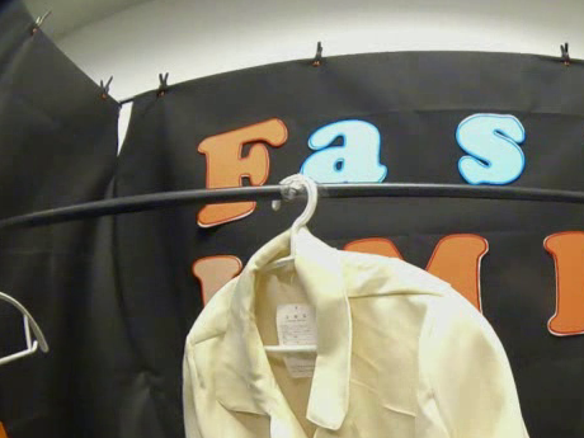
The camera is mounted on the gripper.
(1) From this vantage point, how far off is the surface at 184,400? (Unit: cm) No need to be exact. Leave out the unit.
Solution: 47
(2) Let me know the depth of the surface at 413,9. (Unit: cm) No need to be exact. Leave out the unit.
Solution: 143
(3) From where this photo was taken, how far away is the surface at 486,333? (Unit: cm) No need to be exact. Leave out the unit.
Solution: 27
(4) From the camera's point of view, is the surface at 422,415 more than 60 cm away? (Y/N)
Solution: N
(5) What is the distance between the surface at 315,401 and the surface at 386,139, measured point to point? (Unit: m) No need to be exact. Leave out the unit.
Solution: 0.93
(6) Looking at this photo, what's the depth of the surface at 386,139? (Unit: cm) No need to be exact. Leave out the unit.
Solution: 112
